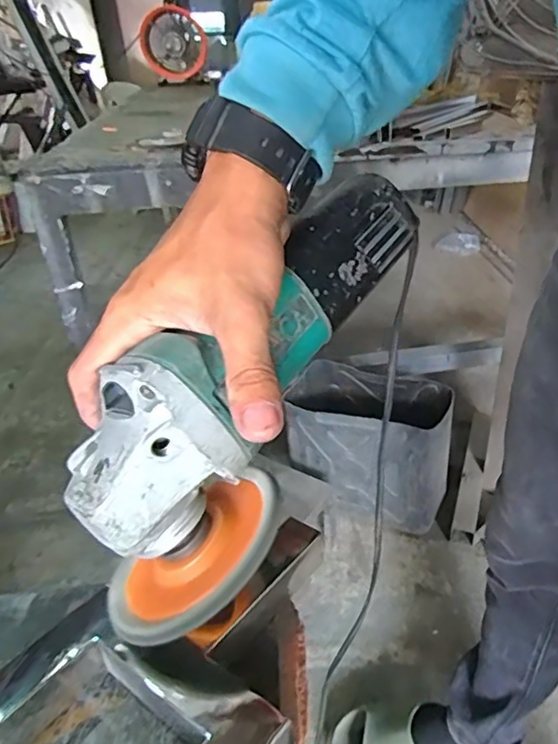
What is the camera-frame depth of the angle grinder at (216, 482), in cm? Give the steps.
Edges: (64, 501), (418, 231)
True size across the view ≈ 23.0 cm
Size in pixels = √((418 − 64)² + (501 − 231)²) = 445 px
Focal length ≈ 570 px
Depth = focal length × true size ÷ size in pixels = 570 × 23.0 ÷ 445 = 29.5 cm
